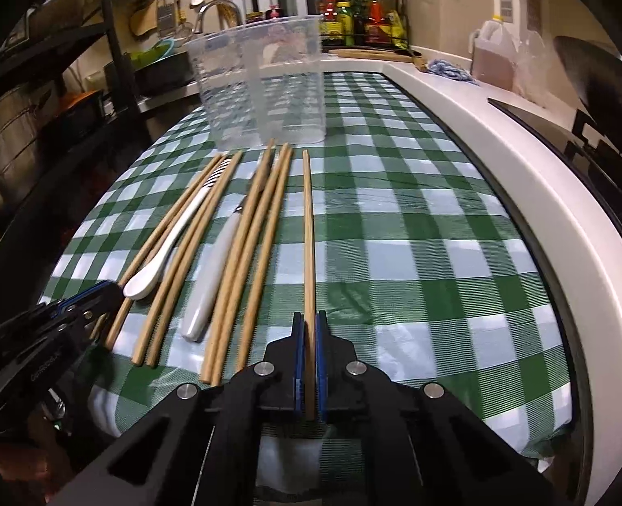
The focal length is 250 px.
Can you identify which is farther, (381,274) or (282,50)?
(282,50)

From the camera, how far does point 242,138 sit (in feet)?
0.905

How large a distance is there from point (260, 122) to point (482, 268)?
26.7 centimetres

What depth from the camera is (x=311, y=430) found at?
0.093 metres

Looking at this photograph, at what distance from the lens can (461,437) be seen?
47 millimetres

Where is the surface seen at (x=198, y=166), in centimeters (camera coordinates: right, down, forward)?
(-13.3, -10.3, 26.4)

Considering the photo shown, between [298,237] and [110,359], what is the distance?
0.160 meters

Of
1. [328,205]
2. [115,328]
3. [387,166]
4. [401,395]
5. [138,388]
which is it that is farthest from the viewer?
[387,166]

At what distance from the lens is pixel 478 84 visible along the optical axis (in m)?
0.394

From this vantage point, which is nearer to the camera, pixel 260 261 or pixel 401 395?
pixel 401 395

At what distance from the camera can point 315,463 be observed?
0.082 meters

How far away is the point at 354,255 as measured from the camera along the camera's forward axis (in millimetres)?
158

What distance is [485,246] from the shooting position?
153 millimetres

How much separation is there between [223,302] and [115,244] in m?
0.155

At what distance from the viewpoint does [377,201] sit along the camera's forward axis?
0.191 meters

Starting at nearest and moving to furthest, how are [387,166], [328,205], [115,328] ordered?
[115,328]
[328,205]
[387,166]

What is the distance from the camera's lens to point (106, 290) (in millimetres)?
129

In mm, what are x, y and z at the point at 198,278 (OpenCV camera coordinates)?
(-70, 16, 145)

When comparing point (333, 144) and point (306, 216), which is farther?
point (333, 144)

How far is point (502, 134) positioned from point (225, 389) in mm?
286

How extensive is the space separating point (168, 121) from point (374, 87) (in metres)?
0.682

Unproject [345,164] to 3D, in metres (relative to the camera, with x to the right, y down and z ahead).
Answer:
(0.033, -0.086, 0.232)

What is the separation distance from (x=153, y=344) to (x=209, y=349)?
41 millimetres
